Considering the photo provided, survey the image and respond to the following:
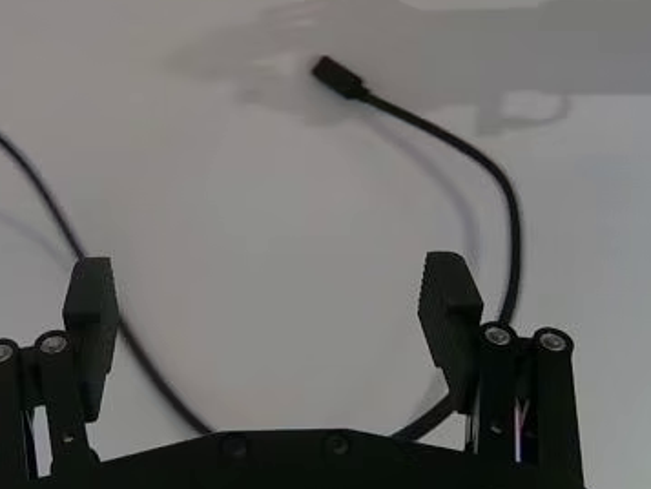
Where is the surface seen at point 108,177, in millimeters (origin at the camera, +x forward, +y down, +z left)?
(365, -35, 113)

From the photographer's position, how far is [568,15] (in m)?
0.41

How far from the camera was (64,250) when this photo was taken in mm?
342

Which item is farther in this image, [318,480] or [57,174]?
[57,174]

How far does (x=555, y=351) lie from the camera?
152 millimetres

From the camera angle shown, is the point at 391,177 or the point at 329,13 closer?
the point at 391,177

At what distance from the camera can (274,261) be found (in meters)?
0.33

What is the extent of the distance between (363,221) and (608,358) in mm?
117

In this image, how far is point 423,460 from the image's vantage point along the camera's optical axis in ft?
0.38

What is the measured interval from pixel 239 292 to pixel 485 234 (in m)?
0.11

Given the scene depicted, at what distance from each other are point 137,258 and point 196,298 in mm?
38

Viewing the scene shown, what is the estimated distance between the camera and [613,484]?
0.27 metres

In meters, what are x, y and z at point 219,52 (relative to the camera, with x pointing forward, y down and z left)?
(0.427, -0.117, 0.064)

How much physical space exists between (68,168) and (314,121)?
13.4 cm

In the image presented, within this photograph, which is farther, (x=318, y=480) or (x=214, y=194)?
(x=214, y=194)

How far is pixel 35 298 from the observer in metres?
0.33

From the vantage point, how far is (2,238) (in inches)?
13.84
